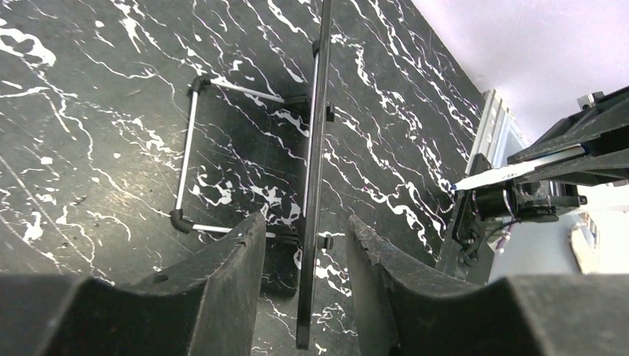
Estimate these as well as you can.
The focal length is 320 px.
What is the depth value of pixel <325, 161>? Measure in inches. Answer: 16.0 inches
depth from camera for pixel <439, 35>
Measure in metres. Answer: 0.631 metres
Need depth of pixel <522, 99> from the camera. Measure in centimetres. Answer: 69.0 centimetres
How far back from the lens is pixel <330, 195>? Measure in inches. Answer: 15.7 inches
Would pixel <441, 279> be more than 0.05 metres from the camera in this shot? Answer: yes
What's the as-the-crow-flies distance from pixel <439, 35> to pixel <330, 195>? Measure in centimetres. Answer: 44.9 centimetres
